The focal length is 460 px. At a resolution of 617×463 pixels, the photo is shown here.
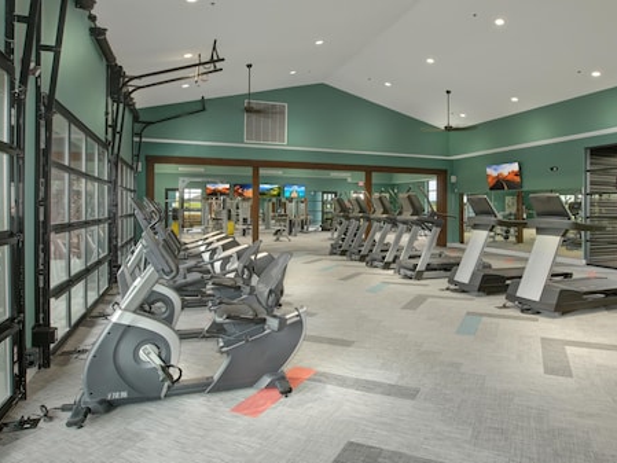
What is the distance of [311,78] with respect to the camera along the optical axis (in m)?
12.6

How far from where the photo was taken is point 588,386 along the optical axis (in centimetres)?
293

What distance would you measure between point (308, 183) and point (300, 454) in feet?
70.6

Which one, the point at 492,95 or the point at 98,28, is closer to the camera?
the point at 98,28

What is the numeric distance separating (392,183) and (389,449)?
22015 mm

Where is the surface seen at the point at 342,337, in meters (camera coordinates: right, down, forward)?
(0.33, 1.00, 4.28)

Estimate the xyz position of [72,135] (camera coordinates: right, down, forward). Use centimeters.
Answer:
(-230, -95, 474)

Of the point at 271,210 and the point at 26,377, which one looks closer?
the point at 26,377

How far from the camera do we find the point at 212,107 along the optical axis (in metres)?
12.4

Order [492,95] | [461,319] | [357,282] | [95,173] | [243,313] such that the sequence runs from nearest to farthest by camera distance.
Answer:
1. [243,313]
2. [461,319]
3. [95,173]
4. [357,282]
5. [492,95]

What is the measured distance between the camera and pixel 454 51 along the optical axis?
8.98m

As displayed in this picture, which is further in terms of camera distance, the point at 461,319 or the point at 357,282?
the point at 357,282

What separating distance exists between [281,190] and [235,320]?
20291 millimetres

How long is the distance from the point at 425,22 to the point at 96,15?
17.9ft

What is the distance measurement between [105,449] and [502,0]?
7.60 metres

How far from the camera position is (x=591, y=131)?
9197mm

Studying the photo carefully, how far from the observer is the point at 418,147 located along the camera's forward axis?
13991 millimetres

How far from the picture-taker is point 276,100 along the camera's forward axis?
42.2 ft

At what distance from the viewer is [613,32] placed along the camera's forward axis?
6738 mm

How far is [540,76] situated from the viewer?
29.4ft

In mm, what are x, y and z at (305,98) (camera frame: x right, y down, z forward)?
(-46, -3824, 13130)

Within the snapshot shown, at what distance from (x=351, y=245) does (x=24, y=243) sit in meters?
8.85

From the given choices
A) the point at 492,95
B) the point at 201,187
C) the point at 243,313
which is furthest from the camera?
the point at 201,187
